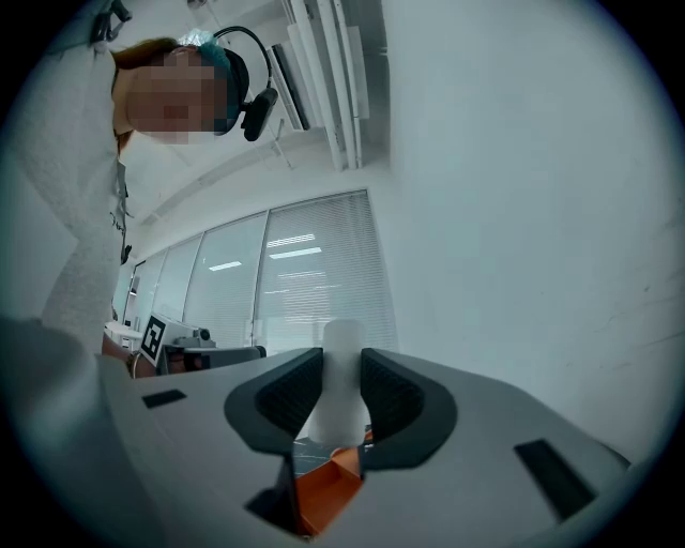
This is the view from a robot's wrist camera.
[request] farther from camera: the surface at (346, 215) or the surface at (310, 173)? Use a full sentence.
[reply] Of the two, the surface at (346, 215) and the surface at (310, 173), the farther is the surface at (310, 173).
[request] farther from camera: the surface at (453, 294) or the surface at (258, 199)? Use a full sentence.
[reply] Of the two, the surface at (453, 294) and the surface at (258, 199), the farther is the surface at (258, 199).
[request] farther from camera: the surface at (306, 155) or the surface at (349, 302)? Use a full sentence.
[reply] Of the two, the surface at (306, 155) and the surface at (349, 302), the farther is the surface at (306, 155).
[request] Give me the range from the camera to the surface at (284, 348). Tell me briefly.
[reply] The depth of the surface at (284, 348) is 1.10 m.
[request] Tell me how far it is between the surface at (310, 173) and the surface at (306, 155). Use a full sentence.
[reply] The Euclidean distance from the surface at (310, 173) to the surface at (306, 155) measures 0.48 m.
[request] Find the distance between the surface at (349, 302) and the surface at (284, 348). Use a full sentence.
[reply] The surface at (284, 348) lies at a distance from the surface at (349, 302) of about 0.61 m.
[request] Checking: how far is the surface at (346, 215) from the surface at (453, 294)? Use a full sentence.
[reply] The 3D distance between the surface at (346, 215) and the surface at (453, 294) comes to 1.08 m.
